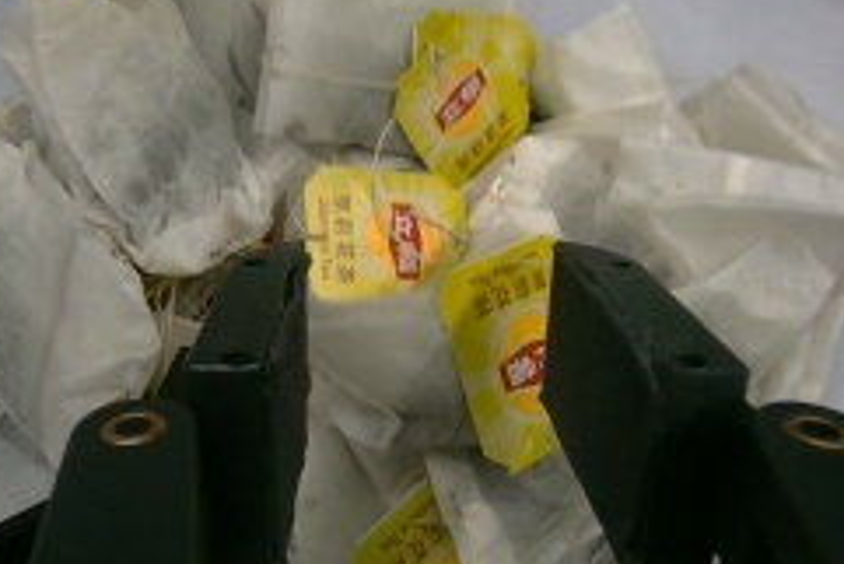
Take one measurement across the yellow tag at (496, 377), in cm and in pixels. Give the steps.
Physical size ≈ 3.2 cm
Edge pixels: (495, 254), (498, 464)
Apparent size = √((498 − 495)² + (464 − 254)²) = 210 px
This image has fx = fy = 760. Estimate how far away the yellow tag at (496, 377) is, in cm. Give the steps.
Distance = focal length × physical size / apparent size = 760 × 3.2 / 210 = 11.6 cm
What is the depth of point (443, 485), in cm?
11.9
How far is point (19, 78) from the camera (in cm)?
12.8
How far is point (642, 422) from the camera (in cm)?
7.2
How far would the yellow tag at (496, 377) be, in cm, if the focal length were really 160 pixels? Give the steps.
Distance = focal length × physical size / apparent size = 160 × 3.2 / 210 = 2.4 cm
